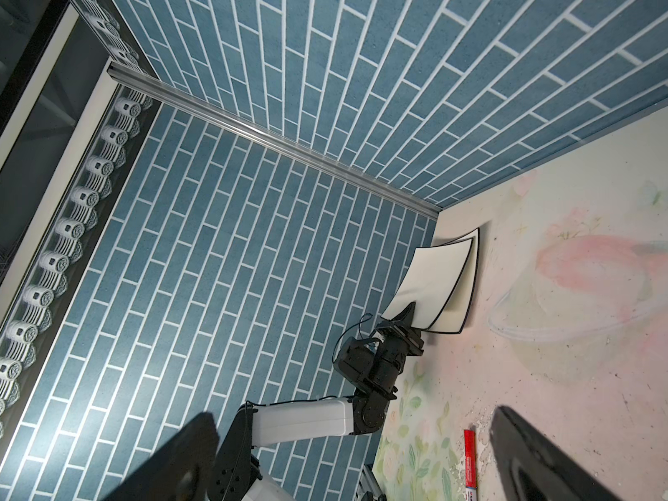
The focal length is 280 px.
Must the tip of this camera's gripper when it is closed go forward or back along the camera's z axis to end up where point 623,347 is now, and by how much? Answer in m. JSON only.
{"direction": "forward", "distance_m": 0.202}

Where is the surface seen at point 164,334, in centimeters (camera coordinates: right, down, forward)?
(-42.6, 20.1, 73.3)

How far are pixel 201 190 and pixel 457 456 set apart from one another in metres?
0.818

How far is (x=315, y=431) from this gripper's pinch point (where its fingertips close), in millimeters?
454

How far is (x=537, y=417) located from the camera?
35.9cm

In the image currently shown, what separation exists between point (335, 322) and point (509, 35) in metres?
0.677

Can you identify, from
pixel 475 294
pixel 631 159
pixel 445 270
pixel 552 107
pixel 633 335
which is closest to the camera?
pixel 633 335

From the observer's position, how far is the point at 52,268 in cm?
70.6

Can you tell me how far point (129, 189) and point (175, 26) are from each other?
1.267 ft

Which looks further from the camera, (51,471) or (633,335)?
(51,471)

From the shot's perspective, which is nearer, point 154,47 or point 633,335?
point 633,335

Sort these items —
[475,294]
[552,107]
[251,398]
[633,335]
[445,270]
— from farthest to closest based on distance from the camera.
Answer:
[251,398], [445,270], [475,294], [552,107], [633,335]

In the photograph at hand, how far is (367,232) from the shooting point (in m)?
0.862

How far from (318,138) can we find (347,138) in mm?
92

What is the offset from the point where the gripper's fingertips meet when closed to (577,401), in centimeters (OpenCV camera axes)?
(29.3, 11.7, 22.8)

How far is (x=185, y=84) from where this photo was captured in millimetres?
753

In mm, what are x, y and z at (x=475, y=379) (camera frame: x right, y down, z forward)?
(257, 219, 489)

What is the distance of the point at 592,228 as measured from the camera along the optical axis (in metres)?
0.374

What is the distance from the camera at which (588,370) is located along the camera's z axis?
32.0cm

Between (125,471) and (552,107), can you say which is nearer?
(552,107)

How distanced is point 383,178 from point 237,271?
484mm

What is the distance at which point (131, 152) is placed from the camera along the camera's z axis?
774 mm

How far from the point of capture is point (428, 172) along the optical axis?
0.723 metres

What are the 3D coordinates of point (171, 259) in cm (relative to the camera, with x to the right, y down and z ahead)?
(-41.9, 2.5, 75.7)

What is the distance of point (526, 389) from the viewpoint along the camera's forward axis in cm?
38.8

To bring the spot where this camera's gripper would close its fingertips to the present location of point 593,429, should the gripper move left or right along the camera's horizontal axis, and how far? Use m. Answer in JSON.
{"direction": "right", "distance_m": 0.289}

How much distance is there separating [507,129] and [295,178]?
1.785 feet
